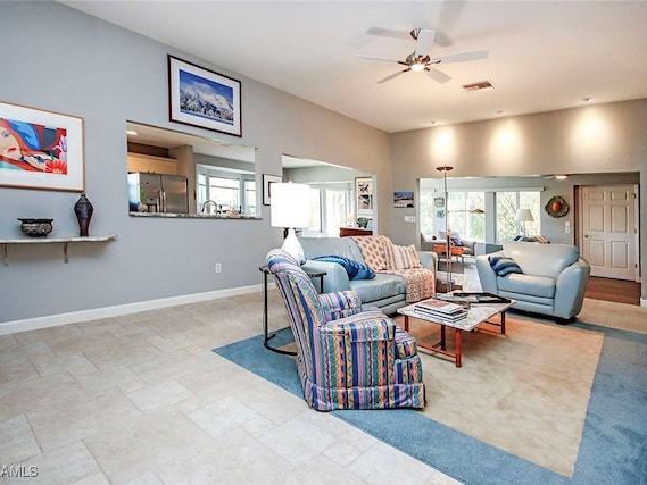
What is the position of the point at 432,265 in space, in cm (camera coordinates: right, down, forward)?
(146, 30, 471)

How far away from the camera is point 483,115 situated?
6.36 m

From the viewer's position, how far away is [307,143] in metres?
5.94

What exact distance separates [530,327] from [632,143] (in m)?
3.79

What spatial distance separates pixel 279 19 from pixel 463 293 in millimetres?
3233

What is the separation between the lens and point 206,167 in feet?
27.0

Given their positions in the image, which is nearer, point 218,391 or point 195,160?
point 218,391

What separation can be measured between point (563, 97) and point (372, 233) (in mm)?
4197

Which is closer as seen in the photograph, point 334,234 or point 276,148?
point 276,148

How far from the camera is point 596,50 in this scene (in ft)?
12.8

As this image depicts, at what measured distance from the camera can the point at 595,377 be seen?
2.47 metres

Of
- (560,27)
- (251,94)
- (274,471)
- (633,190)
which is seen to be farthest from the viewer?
(633,190)

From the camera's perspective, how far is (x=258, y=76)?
4909 mm

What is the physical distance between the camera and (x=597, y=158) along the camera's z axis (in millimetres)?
5562

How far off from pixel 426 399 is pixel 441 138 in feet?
20.2

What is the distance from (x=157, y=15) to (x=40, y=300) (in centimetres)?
295

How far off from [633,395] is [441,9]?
11.1 ft

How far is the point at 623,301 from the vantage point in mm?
5098

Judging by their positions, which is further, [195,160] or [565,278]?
[195,160]

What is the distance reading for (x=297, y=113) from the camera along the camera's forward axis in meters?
5.73

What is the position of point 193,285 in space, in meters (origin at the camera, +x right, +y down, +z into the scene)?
(-1.66, 0.55, 4.52)

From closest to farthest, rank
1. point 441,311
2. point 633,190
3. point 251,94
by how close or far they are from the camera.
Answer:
point 441,311 → point 251,94 → point 633,190

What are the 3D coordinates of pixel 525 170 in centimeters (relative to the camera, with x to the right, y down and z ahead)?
(356, -126, 622)
